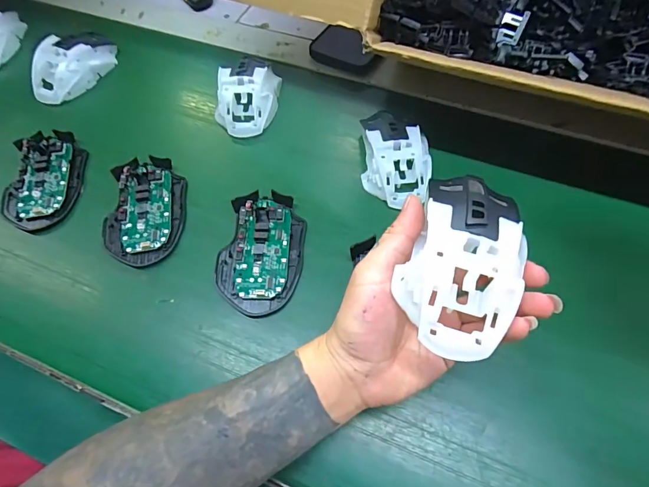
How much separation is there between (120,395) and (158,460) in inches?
4.33

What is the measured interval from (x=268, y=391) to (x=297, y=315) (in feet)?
0.318

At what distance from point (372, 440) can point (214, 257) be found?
200 millimetres

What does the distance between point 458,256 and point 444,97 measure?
11.97 inches

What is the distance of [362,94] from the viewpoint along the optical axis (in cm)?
48.1

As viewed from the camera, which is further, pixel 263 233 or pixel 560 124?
pixel 560 124

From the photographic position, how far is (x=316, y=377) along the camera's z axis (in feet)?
0.783

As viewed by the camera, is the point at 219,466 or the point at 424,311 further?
the point at 219,466

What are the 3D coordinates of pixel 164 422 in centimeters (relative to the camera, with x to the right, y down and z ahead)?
(-9.8, 11.0, 23.9)

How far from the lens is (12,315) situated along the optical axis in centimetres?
35.1

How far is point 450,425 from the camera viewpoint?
285 mm

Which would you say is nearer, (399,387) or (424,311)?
(424,311)

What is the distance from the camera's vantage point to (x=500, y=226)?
0.698 feet

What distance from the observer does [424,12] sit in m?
0.318

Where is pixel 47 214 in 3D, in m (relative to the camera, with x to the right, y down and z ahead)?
(-0.271, -0.029, 0.382)

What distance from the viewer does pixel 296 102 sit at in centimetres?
46.4

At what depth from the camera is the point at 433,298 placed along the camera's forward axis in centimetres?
20.3

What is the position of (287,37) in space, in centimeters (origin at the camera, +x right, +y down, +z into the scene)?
(-4.8, -26.5, 50.1)

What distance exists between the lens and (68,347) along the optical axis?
1.070ft

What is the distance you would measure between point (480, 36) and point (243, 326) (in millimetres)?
310

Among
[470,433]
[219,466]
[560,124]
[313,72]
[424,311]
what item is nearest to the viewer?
[424,311]

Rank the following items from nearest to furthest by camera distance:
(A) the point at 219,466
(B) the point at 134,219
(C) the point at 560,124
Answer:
(A) the point at 219,466 → (B) the point at 134,219 → (C) the point at 560,124

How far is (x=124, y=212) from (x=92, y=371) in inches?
5.67
